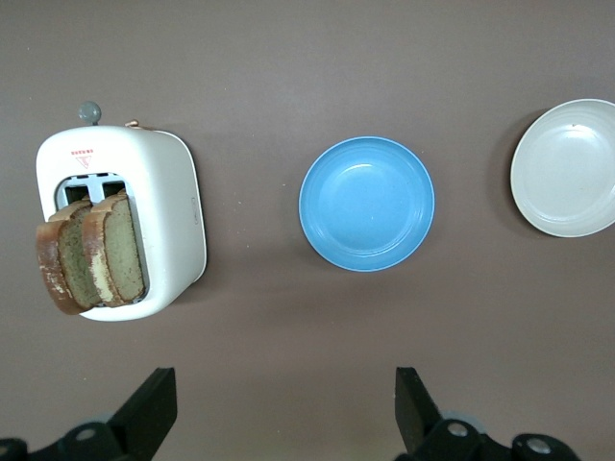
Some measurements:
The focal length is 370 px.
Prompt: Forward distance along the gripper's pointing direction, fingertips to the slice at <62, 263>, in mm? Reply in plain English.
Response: The axial distance from the jaws to the slice at <62, 263> is 188mm.

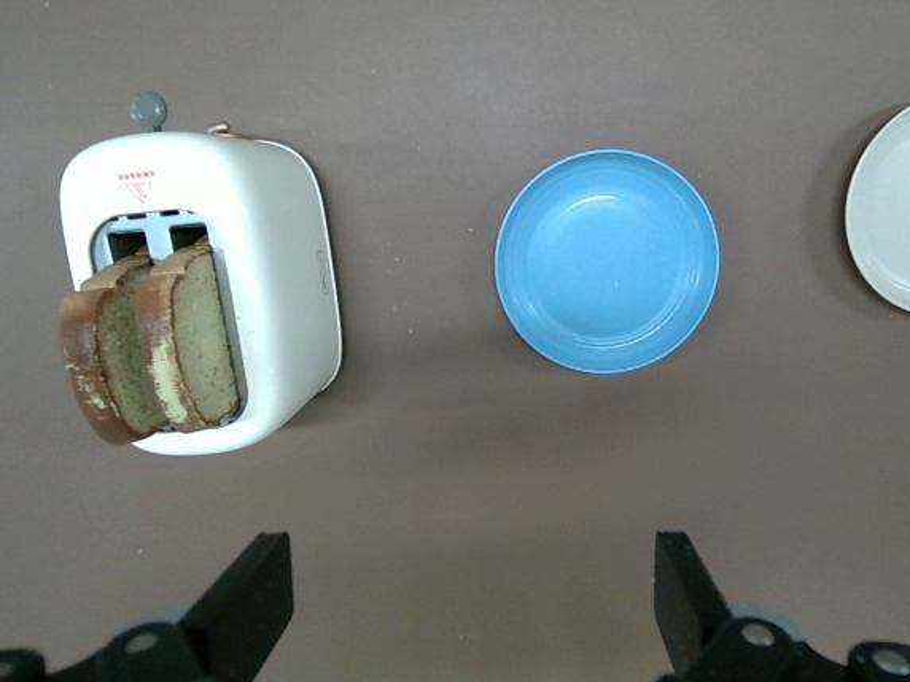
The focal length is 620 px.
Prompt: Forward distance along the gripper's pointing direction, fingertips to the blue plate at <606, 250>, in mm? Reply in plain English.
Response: The axial distance from the jaws to the blue plate at <606, 250> is 407mm.

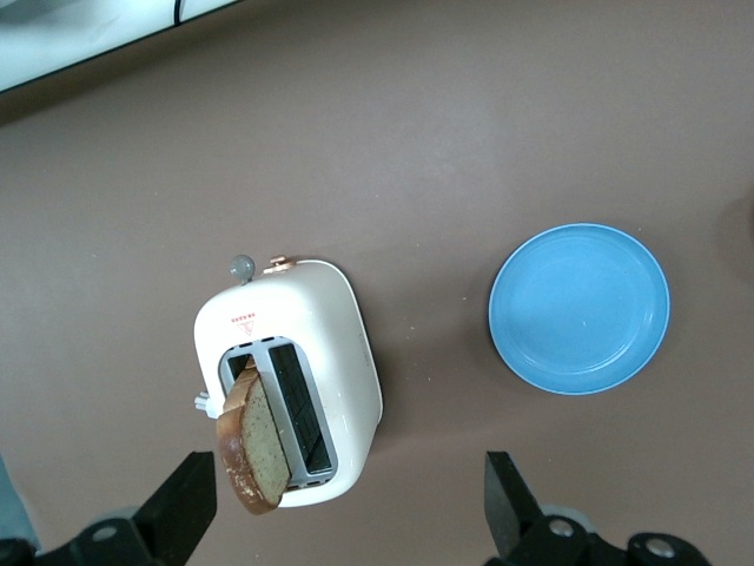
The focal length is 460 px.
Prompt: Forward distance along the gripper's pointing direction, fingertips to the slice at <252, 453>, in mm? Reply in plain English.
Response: The axial distance from the jaws to the slice at <252, 453> is 200mm.

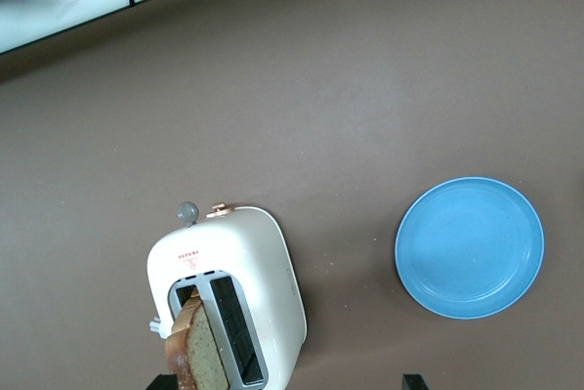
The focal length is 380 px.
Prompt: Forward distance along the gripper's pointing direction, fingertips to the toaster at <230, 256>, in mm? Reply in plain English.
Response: The axial distance from the jaws to the toaster at <230, 256> is 244mm.

